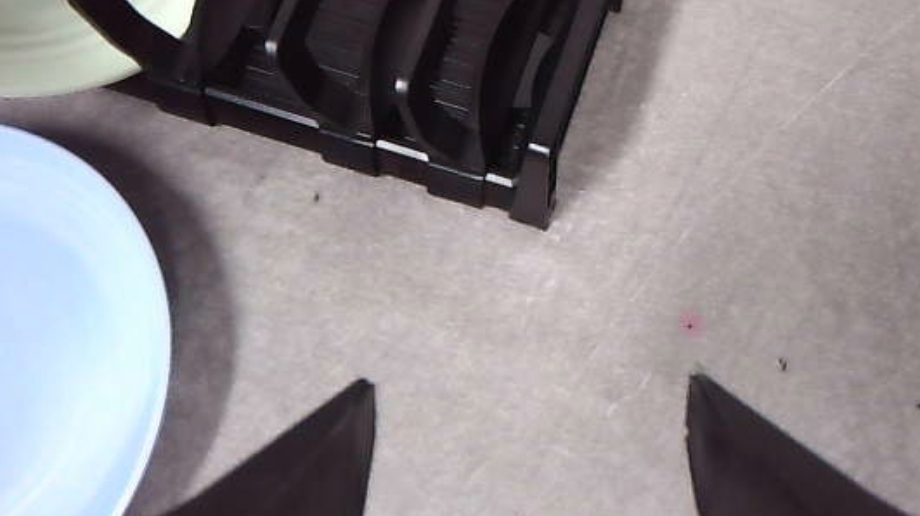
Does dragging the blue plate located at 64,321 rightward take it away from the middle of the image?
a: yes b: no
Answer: b: no
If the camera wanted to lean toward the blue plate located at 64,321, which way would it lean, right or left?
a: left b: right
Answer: a: left
